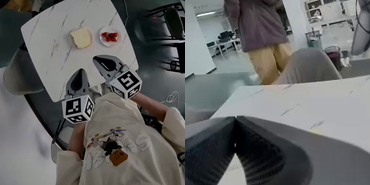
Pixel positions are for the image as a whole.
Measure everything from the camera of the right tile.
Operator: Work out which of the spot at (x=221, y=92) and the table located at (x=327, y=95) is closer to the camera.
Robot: the table located at (x=327, y=95)
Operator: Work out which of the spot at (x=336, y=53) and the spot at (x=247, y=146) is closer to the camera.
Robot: the spot at (x=247, y=146)
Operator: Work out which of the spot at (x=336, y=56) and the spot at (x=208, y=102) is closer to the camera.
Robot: the spot at (x=336, y=56)
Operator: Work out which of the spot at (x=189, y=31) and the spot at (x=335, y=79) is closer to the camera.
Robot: the spot at (x=335, y=79)
